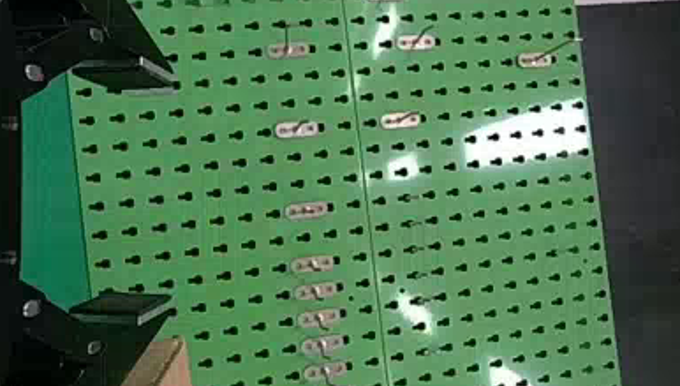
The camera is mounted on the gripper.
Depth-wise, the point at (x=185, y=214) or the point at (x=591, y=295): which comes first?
the point at (x=185, y=214)
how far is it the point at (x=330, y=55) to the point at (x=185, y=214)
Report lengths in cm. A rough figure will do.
~39 centimeters
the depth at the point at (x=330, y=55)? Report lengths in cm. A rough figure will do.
~71 centimeters
